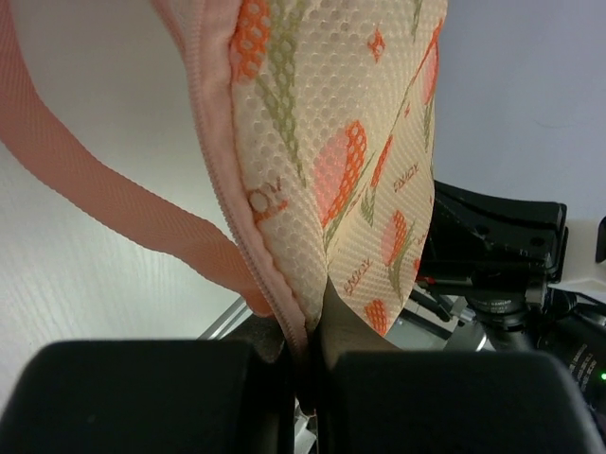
**Give the pixel coordinates of the bag. Don't guess: give "not visible" if it isn't shown.**
<350, 161>

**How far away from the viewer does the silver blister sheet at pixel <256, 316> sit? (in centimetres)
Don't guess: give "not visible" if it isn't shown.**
not visible

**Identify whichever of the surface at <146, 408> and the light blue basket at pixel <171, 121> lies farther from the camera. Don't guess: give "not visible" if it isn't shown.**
not visible

**How big is the depth gap between the surface at <316, 99> and the surface at <506, 352>? (in centimetres)**
6.6 cm

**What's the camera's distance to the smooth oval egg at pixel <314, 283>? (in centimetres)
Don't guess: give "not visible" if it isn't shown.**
not visible

